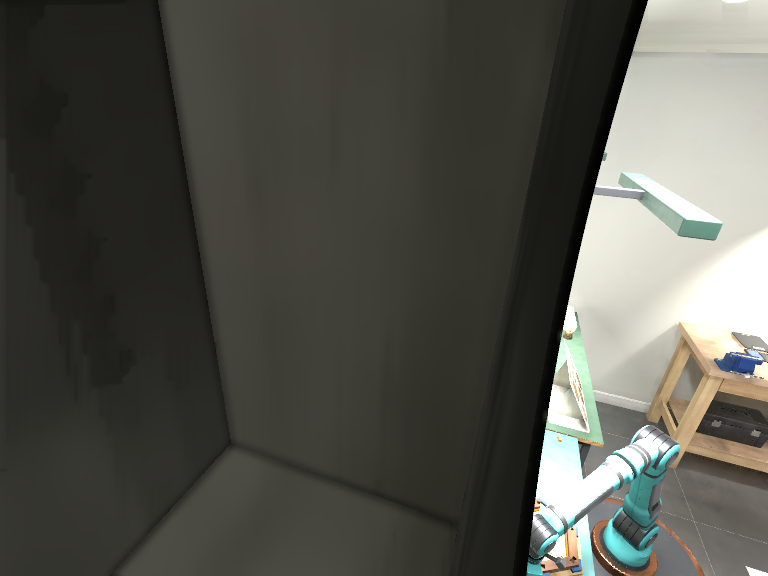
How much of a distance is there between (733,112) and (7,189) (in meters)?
3.310

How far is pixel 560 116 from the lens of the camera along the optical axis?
1.62 inches

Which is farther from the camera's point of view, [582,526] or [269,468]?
[582,526]

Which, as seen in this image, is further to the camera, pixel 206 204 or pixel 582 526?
pixel 582 526

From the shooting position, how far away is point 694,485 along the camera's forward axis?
2638 mm

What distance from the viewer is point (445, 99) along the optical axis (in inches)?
5.51

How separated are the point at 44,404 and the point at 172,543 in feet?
0.367

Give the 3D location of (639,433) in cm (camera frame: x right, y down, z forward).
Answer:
(89.3, 50.8, 135.5)

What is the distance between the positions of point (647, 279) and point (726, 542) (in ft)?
5.477

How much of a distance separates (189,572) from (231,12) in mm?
260

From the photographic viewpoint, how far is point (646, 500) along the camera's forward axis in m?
1.481

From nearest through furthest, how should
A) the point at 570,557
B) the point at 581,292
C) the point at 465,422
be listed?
the point at 465,422
the point at 570,557
the point at 581,292

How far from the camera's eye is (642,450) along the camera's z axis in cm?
128.6

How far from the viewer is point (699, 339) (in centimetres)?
266.9

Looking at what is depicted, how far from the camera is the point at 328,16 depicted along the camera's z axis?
14.2cm

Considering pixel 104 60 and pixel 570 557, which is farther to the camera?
pixel 570 557

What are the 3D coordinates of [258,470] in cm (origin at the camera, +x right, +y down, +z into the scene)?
(-8.2, 11.9, 25.3)

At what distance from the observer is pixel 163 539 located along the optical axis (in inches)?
8.31

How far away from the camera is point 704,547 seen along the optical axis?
2.261 m

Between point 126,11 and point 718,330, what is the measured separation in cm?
367.1

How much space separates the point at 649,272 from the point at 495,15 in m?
3.319

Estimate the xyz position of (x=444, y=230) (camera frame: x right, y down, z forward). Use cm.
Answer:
(2.5, -2.4, 15.9)

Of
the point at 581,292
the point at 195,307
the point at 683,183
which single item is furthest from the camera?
the point at 581,292
